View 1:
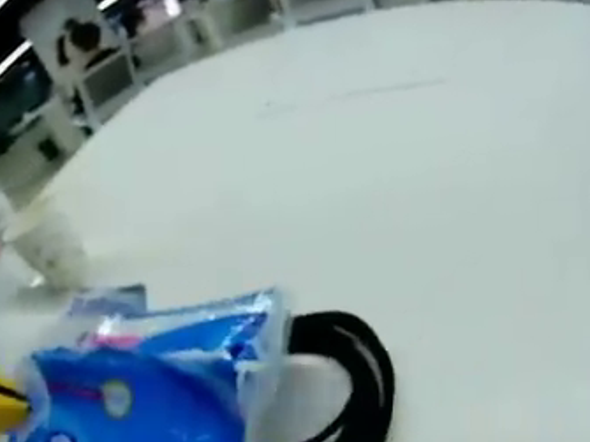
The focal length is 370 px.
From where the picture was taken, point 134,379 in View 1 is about 14.2 cm away.
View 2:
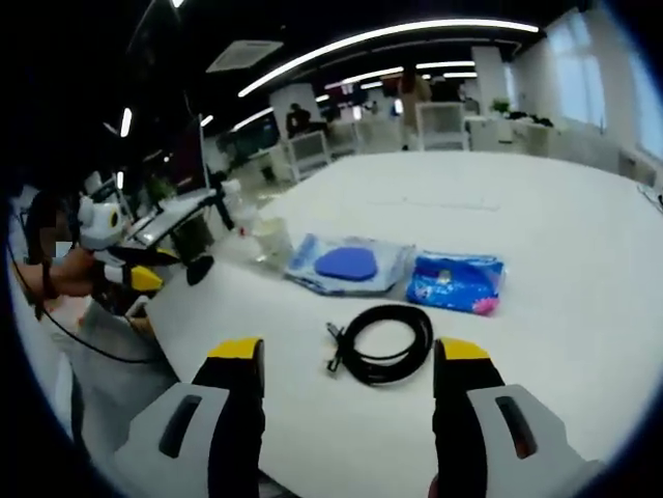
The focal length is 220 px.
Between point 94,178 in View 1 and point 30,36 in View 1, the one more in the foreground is point 94,178 in View 1.
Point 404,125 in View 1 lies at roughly 35.6 cm from the camera.
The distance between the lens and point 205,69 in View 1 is 89.4 cm.
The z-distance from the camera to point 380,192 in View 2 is 61.6 cm.
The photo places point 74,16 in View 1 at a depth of 310.8 cm.
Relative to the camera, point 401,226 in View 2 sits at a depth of 43.9 cm.
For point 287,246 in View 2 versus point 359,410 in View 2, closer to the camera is point 359,410 in View 2.
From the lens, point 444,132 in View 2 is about 165.9 cm away.
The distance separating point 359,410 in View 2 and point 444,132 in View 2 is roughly 210.3 cm.
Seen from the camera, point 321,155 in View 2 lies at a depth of 247.5 cm.
